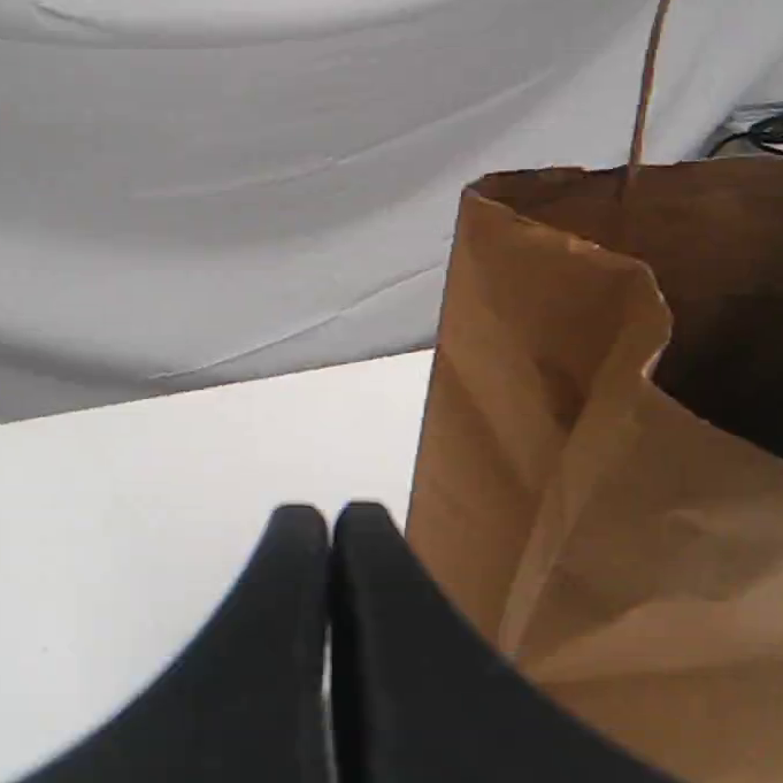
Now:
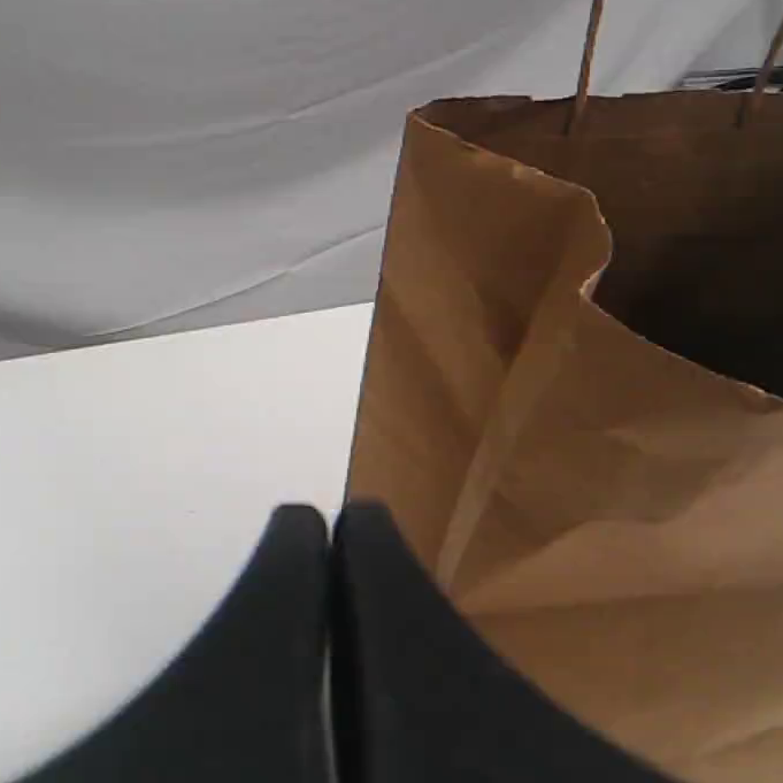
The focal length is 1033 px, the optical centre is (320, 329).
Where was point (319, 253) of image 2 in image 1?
[368, 294]
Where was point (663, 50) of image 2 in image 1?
[712, 86]
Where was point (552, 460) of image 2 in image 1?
[615, 539]
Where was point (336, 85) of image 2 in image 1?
[383, 129]
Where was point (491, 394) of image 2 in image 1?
[550, 464]
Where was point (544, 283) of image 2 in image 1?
[602, 355]
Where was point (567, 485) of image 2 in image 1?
[631, 564]
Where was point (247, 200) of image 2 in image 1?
[297, 244]
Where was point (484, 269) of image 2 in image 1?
[541, 341]
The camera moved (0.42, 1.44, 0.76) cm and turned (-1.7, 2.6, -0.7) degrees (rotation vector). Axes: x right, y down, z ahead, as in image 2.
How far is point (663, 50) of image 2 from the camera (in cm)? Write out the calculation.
In image 1: (712, 86)
Lens distortion: small
Corrected for the turn = (712, 86) rotated by (1.7, -2.6, 0.7) degrees = (665, 62)
Parallax in y = 62 - 50 = 12 px
Pixels from centre = 62 - 329 = -267 px
Depth = (focal length × move down - pixels from centre × move ahead) / parallax = (1033 × 1.44 - (-267) × 0.76) / 12 = (1487.52 - (-202.92)) / 12 = 1690.44 / 12 = 140.9 cm
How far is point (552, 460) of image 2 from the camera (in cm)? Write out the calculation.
In image 1: (615, 539)
Lens distortion: small
Corrected for the turn = (615, 539) rotated by (1.7, -2.6, 0.7) degrees = (561, 508)
Parallax in y = 508 - 460 = 48 px
Pixels from centre = 508 - 329 = 179 px
Depth = (focal length × move down - pixels from centre × move ahead) / parallax = (1033 × 1.44 - 179 × 0.76) / 48 = (1487.52 - 136.04) / 48 = 1351.48 / 48 = 28.2 cm
